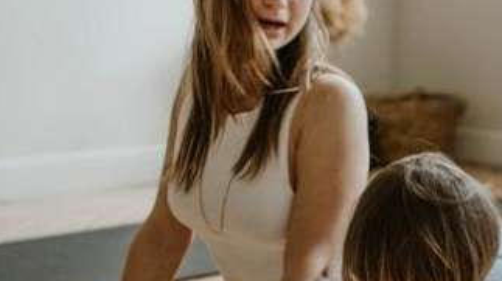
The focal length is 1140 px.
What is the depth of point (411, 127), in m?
4.50
